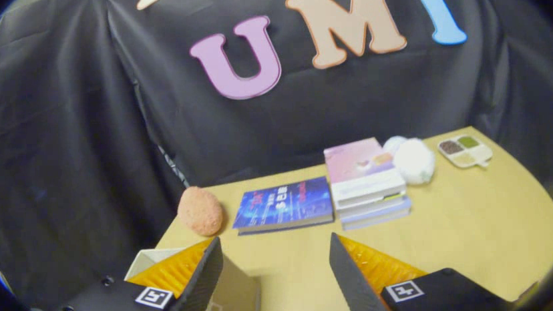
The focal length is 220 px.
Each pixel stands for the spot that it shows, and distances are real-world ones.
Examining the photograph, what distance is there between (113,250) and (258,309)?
23.12 inches

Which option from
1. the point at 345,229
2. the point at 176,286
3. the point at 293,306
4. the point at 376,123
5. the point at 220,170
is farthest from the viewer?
the point at 220,170

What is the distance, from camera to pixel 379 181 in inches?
17.88

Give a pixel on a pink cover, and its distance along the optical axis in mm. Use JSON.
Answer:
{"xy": [364, 180], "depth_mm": 479}

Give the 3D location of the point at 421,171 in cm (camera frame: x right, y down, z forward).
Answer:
(35.5, 4.5, 45.5)

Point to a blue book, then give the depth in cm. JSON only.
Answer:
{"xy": [285, 204], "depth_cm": 58.1}

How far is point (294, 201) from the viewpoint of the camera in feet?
1.91

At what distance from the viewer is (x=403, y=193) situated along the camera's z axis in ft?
1.40

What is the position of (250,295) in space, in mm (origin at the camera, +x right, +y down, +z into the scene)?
(-50, 302, 329)

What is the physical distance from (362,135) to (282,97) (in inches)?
13.30

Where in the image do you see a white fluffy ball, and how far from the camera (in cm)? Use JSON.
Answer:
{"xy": [413, 159], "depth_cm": 46.4}

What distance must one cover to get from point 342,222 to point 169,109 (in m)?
0.80

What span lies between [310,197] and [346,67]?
0.50 m

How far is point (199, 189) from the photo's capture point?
665 millimetres

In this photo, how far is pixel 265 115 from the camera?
0.80m

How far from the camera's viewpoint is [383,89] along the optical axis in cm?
66.8

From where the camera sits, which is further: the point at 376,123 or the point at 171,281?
the point at 376,123

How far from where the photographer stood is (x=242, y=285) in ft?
1.06

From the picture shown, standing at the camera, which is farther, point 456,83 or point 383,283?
point 456,83

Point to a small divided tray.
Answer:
(465, 151)

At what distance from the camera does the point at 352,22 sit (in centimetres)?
55.4

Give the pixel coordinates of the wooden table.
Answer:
[458,230]
